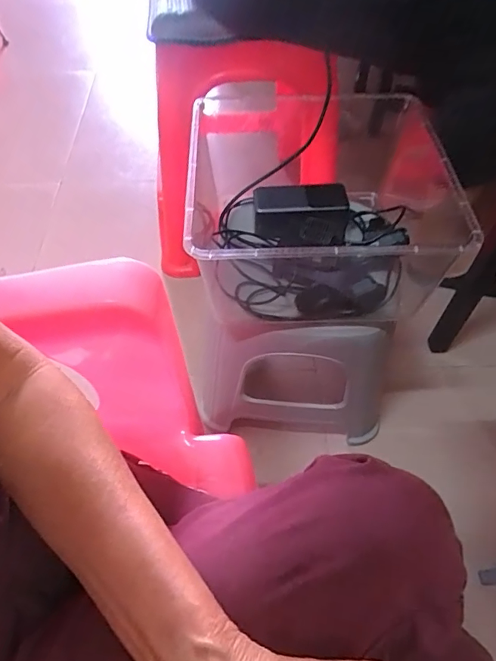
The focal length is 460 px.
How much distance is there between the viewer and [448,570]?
0.241m

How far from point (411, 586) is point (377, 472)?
0.202ft

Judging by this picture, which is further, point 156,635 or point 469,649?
point 469,649

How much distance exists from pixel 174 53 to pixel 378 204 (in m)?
0.390

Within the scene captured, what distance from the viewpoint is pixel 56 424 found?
26.6 centimetres

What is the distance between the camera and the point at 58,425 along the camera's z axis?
26.6 centimetres

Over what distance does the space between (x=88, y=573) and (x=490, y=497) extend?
0.875 m

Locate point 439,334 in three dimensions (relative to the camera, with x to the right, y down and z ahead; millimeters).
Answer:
(370, 8, 899)

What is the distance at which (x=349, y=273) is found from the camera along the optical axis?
0.634 m

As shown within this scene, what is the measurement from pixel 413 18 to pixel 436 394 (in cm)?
61.2

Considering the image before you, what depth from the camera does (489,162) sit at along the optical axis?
2.784ft

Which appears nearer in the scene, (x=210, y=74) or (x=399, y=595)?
(x=399, y=595)

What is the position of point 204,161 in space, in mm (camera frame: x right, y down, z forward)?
(-62, -244, 670)

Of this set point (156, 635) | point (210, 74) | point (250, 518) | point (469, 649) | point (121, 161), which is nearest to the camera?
point (156, 635)

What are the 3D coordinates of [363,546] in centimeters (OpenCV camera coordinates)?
(5.9, 11.0, 23.6)

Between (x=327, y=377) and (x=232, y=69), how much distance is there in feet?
1.931

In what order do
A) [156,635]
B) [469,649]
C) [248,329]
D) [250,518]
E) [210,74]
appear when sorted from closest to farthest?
[156,635]
[250,518]
[469,649]
[248,329]
[210,74]

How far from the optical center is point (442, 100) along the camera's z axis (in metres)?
0.828

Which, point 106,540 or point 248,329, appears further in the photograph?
point 248,329

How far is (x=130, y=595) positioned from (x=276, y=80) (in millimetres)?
737

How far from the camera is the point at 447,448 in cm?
85.7

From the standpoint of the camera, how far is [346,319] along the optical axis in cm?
58.5

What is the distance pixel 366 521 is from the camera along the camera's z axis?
245mm
